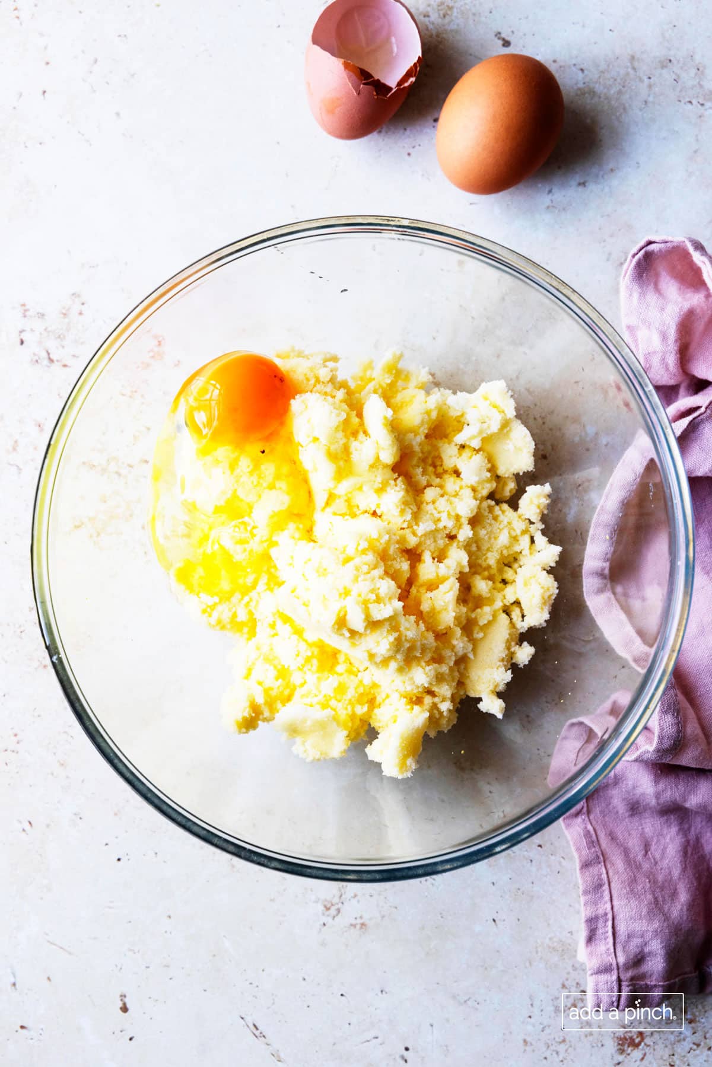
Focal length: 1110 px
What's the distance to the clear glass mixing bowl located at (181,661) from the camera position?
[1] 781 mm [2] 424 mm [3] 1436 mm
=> [2] 424 mm
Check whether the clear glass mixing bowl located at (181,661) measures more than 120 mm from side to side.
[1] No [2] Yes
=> [2] Yes
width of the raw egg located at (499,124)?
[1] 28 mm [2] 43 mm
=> [2] 43 mm
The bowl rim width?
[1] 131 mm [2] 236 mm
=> [2] 236 mm
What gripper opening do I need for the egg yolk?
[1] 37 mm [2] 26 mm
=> [1] 37 mm
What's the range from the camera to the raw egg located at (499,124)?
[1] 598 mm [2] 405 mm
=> [2] 405 mm
